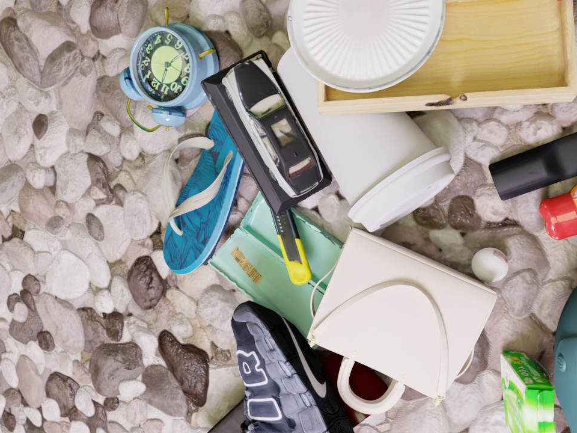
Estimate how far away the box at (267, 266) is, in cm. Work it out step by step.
Edge pixels: (214, 254), (311, 325)
Real size across the view ~ 16.0 cm
Size in pixels = sqrt((311 - 214)**2 + (325 - 254)**2) = 120 px
Focal length ~ 550 px
Distance = focal length * real size / size in pixels = 550 * 16.0 / 120 = 73.3 cm
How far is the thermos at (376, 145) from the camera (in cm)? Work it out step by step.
Edge pixels: (291, 48), (380, 229)
Real size across the view ~ 23.3 cm
Size in pixels = sqrt((380 - 291)**2 + (229 - 48)**2) = 202 px
Distance = focal length * real size / size in pixels = 550 * 23.3 / 202 = 63.4 cm
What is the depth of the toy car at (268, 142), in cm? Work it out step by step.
Edge pixels: (231, 65), (305, 198)
Real size across the view ~ 18.3 cm
Size in pixels = sqrt((305 - 231)**2 + (198 - 65)**2) = 152 px
Distance = focal length * real size / size in pixels = 550 * 18.3 / 152 = 66.2 cm
